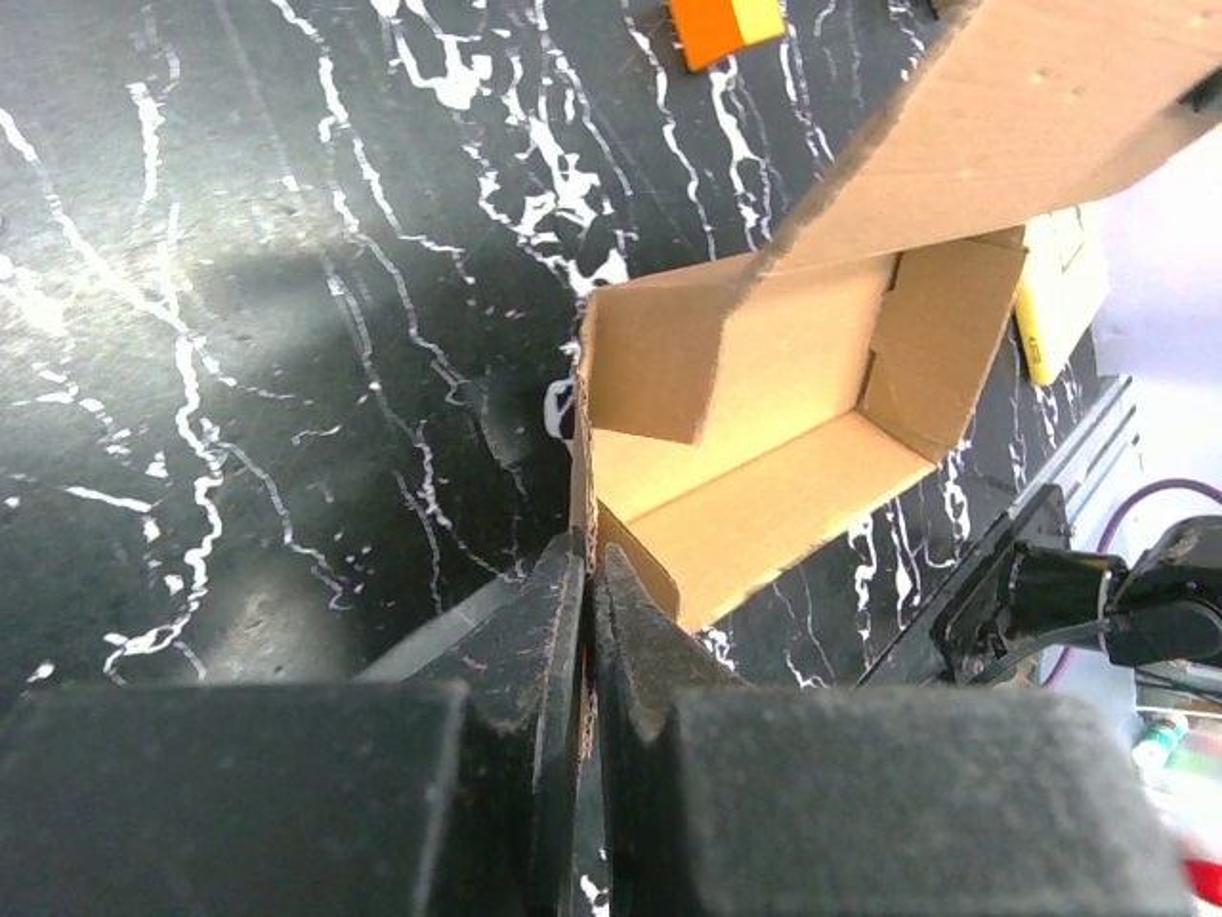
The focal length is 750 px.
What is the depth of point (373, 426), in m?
0.219
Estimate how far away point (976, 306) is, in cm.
28.7
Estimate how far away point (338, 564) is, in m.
0.214
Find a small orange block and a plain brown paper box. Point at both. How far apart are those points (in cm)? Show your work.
Small orange block: at (715, 27), depth ≈ 28.5 cm
Plain brown paper box: at (770, 392), depth ≈ 27.6 cm
Gap across the image ≈ 14.2 cm
Depth gap = 28.5 − 27.6 = 0.9 cm
Total distance = √(gap across the image² + depth gap²) = √(14.2² + 0.9²) = 14.2 cm
